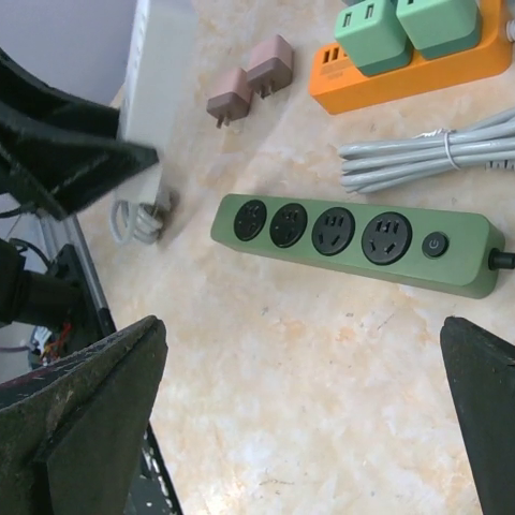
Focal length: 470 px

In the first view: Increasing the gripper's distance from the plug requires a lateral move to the left.
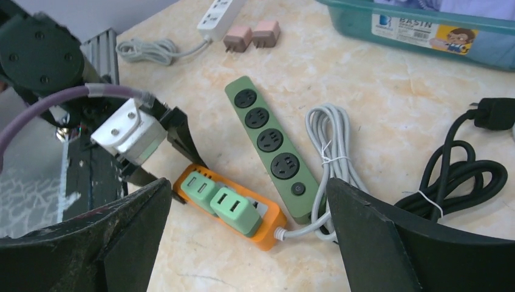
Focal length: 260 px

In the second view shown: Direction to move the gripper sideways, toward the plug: right.
